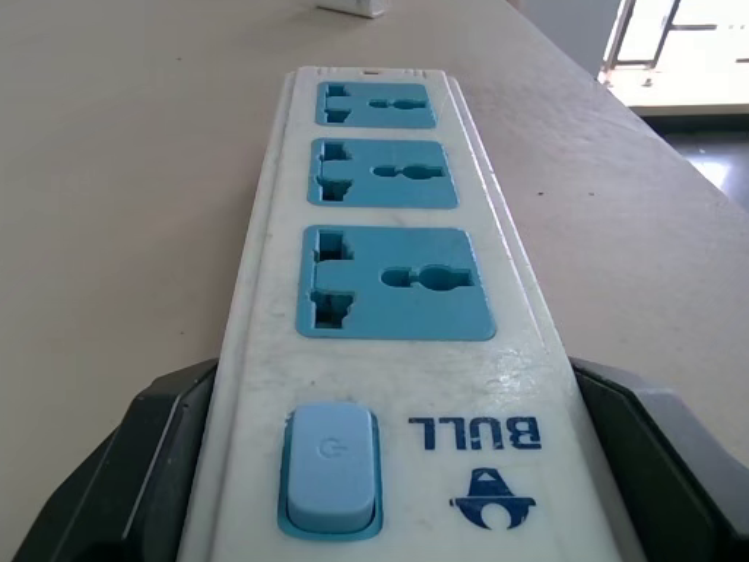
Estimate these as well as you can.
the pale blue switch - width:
1.1 centimeters
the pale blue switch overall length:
1.7 centimeters
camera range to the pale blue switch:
7.1 centimeters
